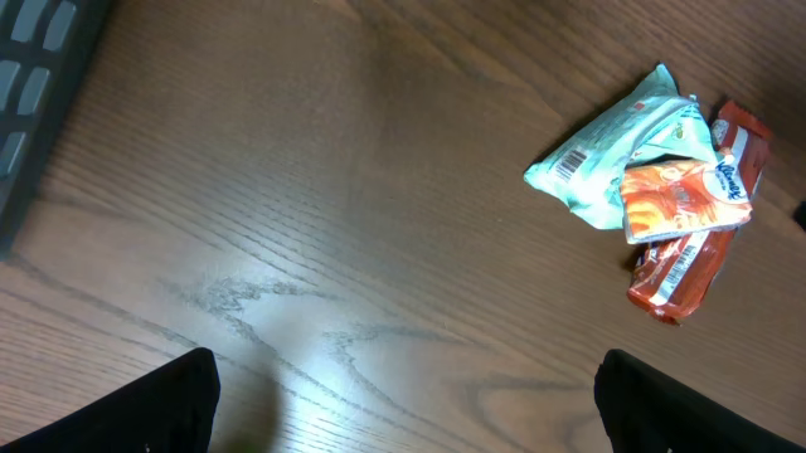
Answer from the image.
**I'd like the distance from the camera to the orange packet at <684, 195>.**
The camera is 27.1 cm from the orange packet at <684, 195>.

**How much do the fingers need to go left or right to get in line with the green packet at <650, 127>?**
15.8 cm to the right.

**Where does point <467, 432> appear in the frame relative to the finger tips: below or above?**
In the frame, point <467, 432> is below the finger tips.

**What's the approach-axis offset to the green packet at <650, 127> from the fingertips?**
19.3 cm from the fingertips.

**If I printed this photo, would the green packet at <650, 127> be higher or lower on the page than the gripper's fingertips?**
In the photo, the green packet at <650, 127> appears higher than the gripper's fingertips.

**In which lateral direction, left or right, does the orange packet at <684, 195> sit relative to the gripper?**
Pretty sure it's right.

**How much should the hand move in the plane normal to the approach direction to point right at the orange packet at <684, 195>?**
In the gripper frame, pointing the fingers straight at the orange packet at <684, 195> calls for a shift of 18.6 cm to the right and 2.8 cm down.

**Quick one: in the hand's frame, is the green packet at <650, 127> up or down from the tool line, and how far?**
Shift 1.5 cm up to line up.

